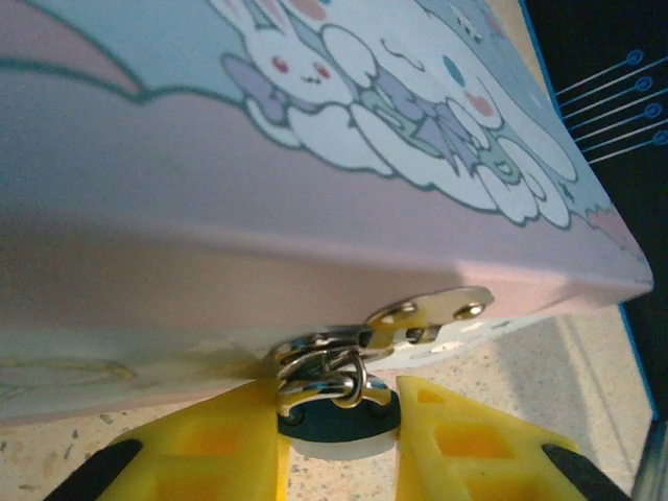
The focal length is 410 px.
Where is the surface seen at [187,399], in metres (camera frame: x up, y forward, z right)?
(-0.039, 0.104, -0.038)

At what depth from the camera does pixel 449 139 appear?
0.07m

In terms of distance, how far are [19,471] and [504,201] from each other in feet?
0.41

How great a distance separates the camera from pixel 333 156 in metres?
0.05

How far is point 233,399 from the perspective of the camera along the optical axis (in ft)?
0.25

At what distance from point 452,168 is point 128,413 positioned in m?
0.11

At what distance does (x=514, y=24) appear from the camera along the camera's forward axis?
0.50m

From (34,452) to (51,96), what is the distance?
0.350ft

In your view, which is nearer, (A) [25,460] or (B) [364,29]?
(B) [364,29]

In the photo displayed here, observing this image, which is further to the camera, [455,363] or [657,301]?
[657,301]

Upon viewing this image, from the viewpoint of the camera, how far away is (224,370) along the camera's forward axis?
0.246 feet

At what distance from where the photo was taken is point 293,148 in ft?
0.15

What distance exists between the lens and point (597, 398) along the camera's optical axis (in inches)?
14.98

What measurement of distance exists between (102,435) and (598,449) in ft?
1.31

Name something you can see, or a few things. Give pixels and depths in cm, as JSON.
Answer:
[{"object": "cartoon-print tin", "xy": [314, 158], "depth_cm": 4.6}, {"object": "dark grey-blue padlock", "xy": [339, 419], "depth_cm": 7.7}]

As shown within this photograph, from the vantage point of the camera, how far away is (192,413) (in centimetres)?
7.2

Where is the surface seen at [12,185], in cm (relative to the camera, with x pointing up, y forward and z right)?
(0.4, 2.7, -2.2)

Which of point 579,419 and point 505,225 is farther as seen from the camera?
point 579,419
